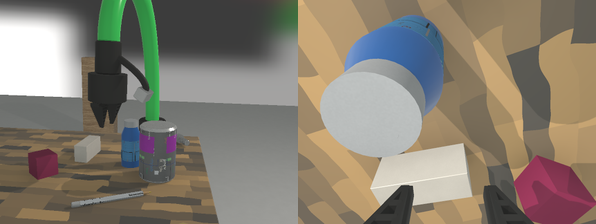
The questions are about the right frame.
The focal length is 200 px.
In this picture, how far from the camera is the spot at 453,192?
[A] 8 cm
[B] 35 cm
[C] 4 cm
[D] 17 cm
D

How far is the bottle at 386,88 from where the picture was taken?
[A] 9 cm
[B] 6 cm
B

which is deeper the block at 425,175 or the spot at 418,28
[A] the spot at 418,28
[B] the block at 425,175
B

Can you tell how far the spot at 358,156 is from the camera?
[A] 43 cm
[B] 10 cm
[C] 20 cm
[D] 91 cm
C

